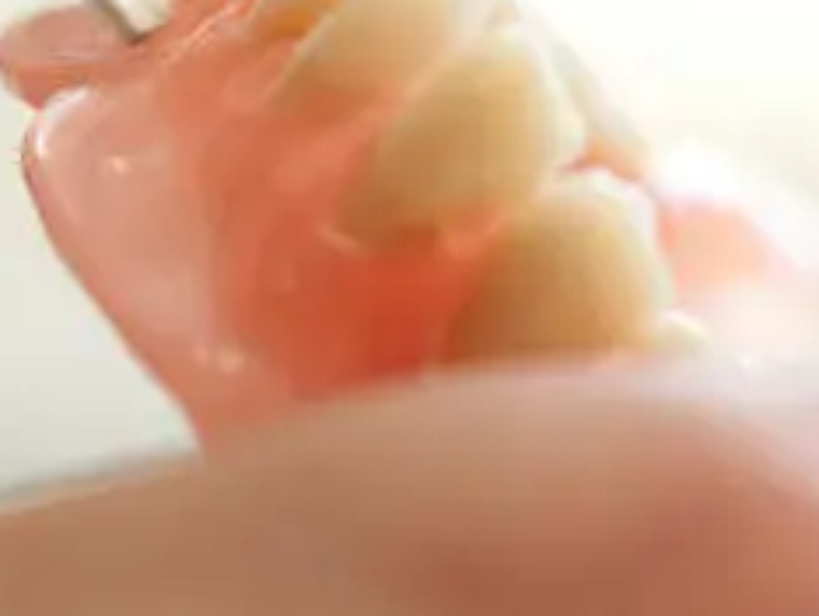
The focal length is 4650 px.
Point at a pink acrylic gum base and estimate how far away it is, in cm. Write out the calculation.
Pixel: (264, 204)
Edge pixels: (26, 148), (796, 337)
Size in pixels = sqrt((796 - 26)^2 + (337 - 148)^2) = 793 px
Physical size: about 3.8 cm
Depth = focal length * physical size / size in pixels = 4650 * 3.8 / 793 = 22.3 cm
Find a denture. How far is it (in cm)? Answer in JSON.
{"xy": [376, 162], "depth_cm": 22.1}
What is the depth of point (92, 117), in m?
0.226
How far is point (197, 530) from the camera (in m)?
0.177
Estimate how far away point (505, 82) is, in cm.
22.1
